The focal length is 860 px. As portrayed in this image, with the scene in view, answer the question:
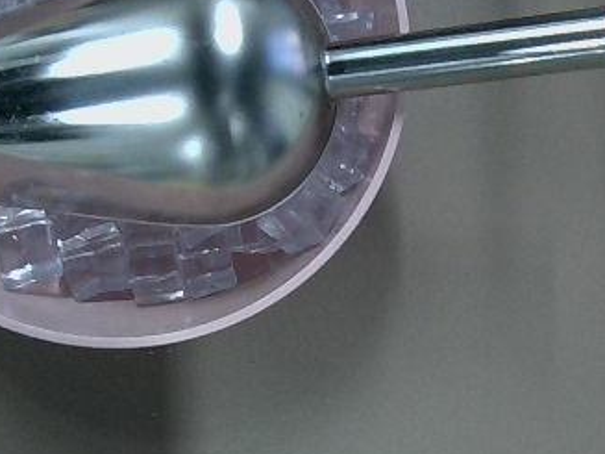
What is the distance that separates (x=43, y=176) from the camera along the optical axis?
0.310 meters

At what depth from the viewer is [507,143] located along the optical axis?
0.393 m

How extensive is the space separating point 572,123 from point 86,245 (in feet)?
0.730

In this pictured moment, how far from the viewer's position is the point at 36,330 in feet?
0.966

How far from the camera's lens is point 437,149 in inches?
15.47

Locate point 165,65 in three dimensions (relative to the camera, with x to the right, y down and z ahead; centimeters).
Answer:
(-4.4, -5.2, 28.8)

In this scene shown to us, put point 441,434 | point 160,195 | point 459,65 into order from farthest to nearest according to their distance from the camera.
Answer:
point 441,434
point 160,195
point 459,65

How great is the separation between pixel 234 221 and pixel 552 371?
0.559ft

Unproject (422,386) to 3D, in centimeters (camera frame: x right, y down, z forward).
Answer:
(5.5, 7.2, 38.2)

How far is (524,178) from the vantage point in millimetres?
391

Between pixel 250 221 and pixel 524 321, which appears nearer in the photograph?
pixel 250 221

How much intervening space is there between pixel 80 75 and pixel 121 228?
6.6 centimetres

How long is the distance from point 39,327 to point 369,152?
0.433ft

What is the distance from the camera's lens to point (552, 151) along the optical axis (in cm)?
39.2

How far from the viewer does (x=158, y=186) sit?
29.9cm

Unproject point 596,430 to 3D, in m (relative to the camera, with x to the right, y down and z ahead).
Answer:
(0.135, 0.093, 0.378)

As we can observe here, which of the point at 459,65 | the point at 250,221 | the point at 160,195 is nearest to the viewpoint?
the point at 459,65

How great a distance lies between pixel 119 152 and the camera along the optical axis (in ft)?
0.973

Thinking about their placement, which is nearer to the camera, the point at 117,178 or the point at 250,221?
the point at 117,178

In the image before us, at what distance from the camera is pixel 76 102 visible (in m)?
0.295

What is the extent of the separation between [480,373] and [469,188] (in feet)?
0.279

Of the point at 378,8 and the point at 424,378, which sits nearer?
the point at 378,8

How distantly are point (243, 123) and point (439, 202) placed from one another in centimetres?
13.4
